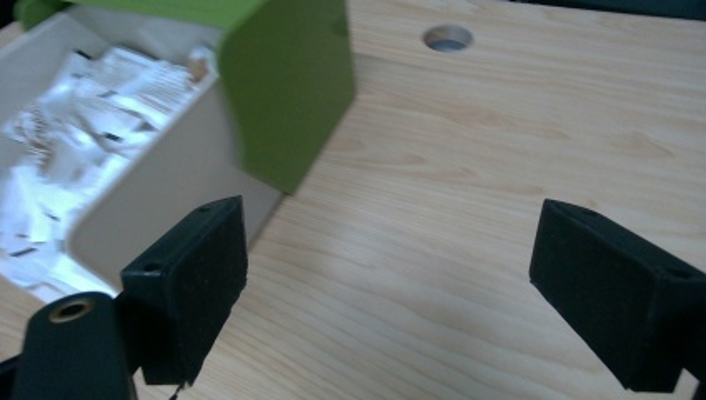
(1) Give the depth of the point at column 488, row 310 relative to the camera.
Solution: 20.5 cm.
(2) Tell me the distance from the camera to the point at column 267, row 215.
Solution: 25.2 cm.
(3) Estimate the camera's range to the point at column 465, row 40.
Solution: 37.0 cm.
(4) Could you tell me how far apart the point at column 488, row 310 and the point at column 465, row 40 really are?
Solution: 28.4 cm.
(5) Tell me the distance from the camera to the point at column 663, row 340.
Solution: 6.3 cm.
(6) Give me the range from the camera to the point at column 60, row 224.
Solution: 19.2 cm.
